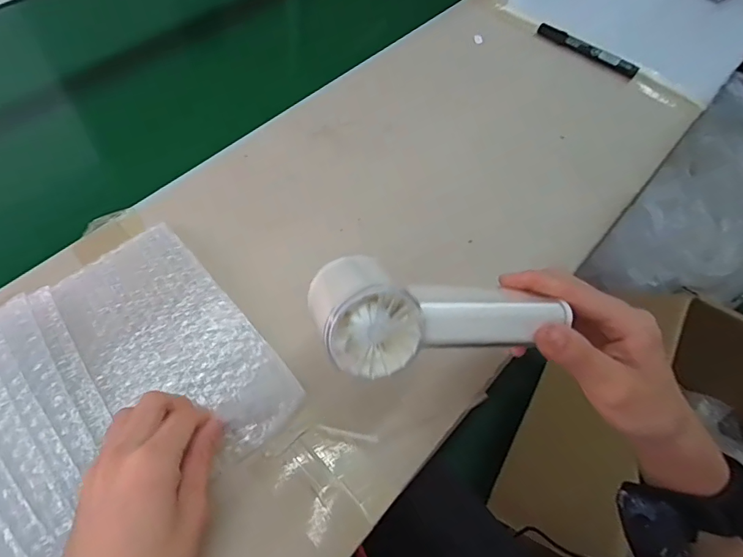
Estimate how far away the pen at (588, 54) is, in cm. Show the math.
Edge pixels: (537, 27), (636, 74)
Actual size parallel to the image plane: about 14.2 cm
Size in pixels = sqrt((636 - 537)^2 + (74 - 27)^2) = 110 px
Focal length: about 450 px
Distance from the camera = focal length * actual size / size in pixels = 450 * 14.2 / 110 = 58.1 cm
